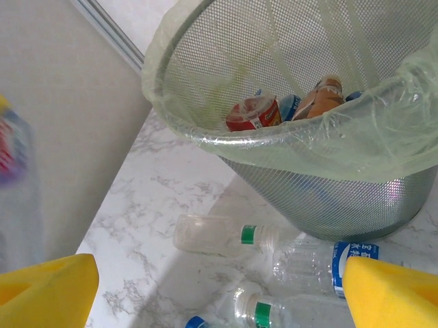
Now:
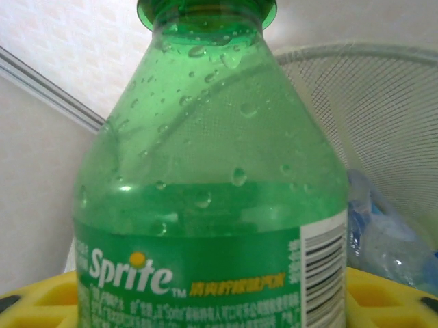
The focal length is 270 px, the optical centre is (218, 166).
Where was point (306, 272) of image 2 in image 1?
moved
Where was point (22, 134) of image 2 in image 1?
[95, 69]
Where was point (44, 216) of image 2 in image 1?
[101, 140]
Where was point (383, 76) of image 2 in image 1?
out of view
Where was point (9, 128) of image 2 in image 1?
[87, 62]
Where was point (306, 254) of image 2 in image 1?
moved
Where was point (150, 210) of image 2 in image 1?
out of view
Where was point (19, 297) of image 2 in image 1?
on the gripper
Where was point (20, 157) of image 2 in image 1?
[91, 87]
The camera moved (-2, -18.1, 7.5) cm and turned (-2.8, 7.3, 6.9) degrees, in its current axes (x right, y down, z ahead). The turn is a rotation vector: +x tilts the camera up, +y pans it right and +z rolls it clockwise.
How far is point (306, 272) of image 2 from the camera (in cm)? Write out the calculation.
Same point in image 1: it moved, so can't triangulate
Depth by eye ≈ 5.7 cm
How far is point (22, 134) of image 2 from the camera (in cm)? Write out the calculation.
Same point in image 1: (95, 69)
Lens distortion: small
Corrected for the turn = (95, 69) rotated by (2.8, -7.3, -6.9) degrees = (35, 65)
Shift in y = 65 − 134 = -69 px
Pixels from centre = 65 − 166 = -101 px
Depth = (focal length × move down − pixels from centre × move ahead) / shift = (270 × (-18.1) − (-101) × 7.5) / (-69) = (-4887 − (-757.5)) / (-69) = -4129.5 / (-69) = 59.8 cm
